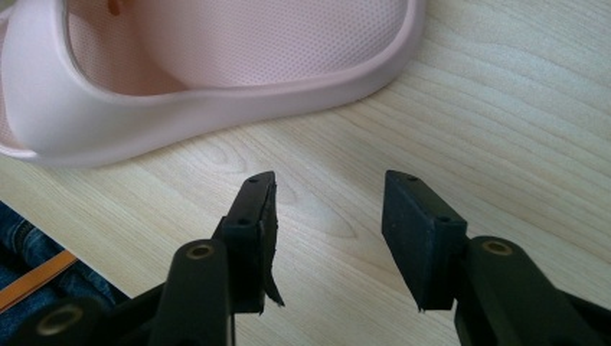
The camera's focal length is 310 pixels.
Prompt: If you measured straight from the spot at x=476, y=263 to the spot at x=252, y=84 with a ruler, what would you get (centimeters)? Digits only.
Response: 13

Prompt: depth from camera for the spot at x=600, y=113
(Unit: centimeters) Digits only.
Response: 15

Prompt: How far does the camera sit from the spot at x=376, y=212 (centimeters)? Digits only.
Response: 18

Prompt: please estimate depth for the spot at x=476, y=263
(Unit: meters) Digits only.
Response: 0.07

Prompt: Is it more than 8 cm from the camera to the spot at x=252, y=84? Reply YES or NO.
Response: YES

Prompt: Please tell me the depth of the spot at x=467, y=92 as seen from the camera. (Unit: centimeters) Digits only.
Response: 16

